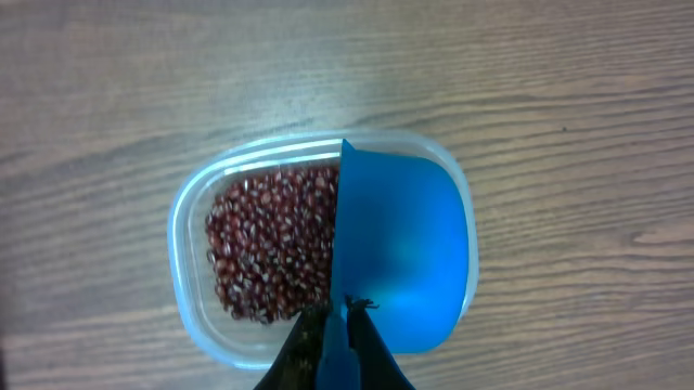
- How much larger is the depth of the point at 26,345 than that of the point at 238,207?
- 3.4 cm.
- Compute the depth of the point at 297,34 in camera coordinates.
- 25.0 cm.
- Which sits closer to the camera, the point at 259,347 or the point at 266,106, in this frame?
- The point at 259,347.
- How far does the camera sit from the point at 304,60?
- 25.1 cm.
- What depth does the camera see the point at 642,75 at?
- 27.8 cm.
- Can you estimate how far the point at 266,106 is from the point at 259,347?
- 15.7 cm.
